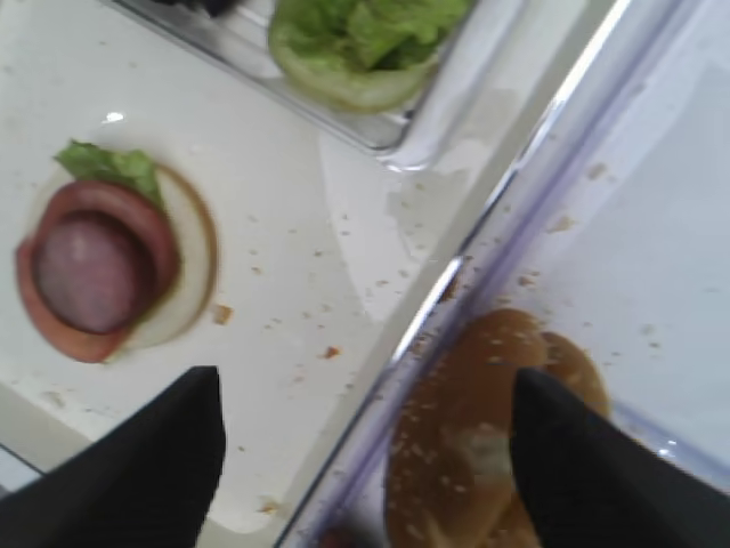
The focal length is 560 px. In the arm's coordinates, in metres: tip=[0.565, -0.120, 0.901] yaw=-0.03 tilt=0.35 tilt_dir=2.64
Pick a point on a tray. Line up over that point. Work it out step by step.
Tray: pixel (599, 239)
Where the gripper would land: (456, 272)
Offset right in the image ≈ 0.054 m
Offset up in the image ≈ 0.018 m
Image right, in the arm's axes = (cos(yaw), sin(yaw)) = (cos(-0.03), sin(-0.03)) = (1.000, -0.030)
Image up, in the arm's axes = (-sin(yaw), cos(yaw)) = (0.030, 1.000)
Move = offset right * image right + offset up * image up = 0.054 * (1.000, -0.030) + 0.018 * (0.030, 1.000) = (0.055, 0.016) m
Target = tip + move = (0.565, -0.120) + (0.055, 0.016) = (0.620, -0.104) m
Length of the move = sqrt(0.055^2 + 0.016^2) = 0.057 m
Lined up before moving (within 0.02 m)? 0.057 >= 0.02, so no
